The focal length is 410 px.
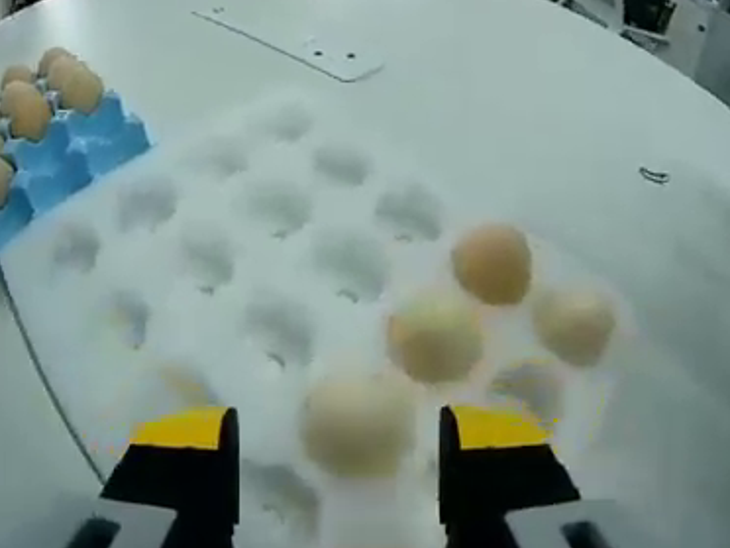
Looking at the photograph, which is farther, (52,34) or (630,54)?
(630,54)

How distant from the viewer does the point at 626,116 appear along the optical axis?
38.2 cm

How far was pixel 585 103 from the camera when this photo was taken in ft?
1.257

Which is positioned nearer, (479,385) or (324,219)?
(479,385)

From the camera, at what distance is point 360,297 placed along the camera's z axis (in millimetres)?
184

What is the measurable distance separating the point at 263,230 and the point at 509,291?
0.401ft

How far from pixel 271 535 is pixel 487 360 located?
11.2 cm

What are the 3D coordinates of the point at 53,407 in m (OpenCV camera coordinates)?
(-0.154, 0.074, 0.158)

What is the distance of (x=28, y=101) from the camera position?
0.722ft

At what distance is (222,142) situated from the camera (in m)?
0.232

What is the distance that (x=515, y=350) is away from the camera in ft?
0.576

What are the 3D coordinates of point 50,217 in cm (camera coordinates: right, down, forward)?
(-17.7, -2.6, 18.2)

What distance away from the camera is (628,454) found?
6.97 inches

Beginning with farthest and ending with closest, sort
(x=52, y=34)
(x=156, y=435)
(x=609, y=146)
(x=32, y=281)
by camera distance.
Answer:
(x=52, y=34)
(x=609, y=146)
(x=32, y=281)
(x=156, y=435)

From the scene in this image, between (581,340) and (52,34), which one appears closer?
(581,340)

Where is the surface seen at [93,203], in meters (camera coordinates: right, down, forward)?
(-0.152, -0.035, 0.193)

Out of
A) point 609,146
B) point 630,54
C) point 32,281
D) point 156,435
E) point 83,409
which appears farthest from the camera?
point 630,54

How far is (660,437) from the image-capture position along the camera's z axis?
18.2 centimetres

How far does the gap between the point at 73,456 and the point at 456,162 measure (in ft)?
1.000

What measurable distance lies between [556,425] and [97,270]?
8.82 inches

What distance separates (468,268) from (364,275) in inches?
1.93

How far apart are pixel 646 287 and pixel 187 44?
49.3cm

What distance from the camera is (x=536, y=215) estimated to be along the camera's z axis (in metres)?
0.270
